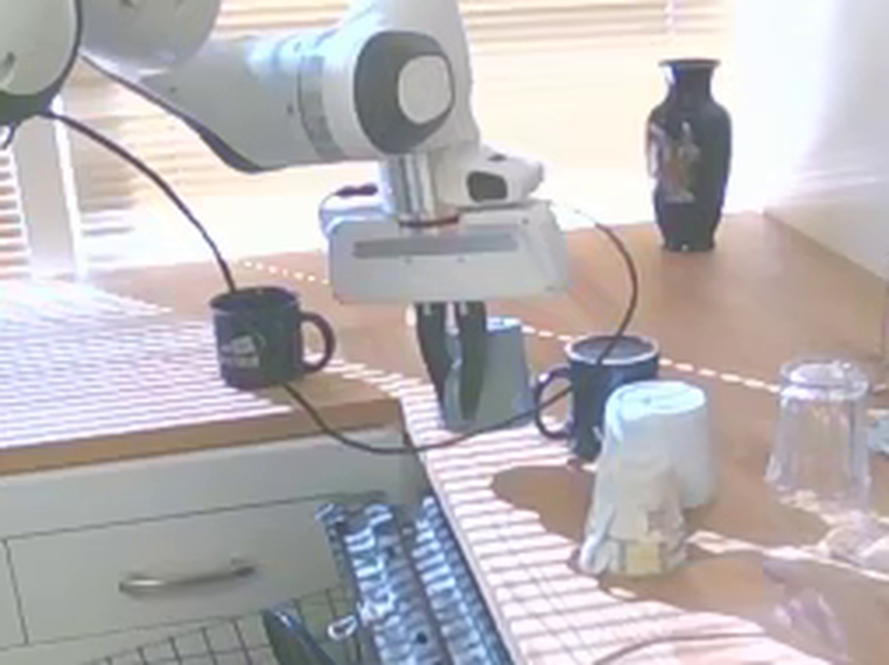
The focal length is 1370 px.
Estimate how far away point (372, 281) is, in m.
1.110
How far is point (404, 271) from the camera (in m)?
1.095
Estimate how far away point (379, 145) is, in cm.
94.6
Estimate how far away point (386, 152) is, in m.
0.955
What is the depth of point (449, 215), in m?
1.056
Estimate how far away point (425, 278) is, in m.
1.090
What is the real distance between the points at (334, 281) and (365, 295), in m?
0.029
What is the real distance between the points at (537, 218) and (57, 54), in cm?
48.0
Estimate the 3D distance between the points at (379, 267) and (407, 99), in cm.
18.8
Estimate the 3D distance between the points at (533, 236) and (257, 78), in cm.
23.4
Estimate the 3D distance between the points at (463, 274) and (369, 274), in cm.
8.3
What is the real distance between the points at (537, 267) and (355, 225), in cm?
15.6
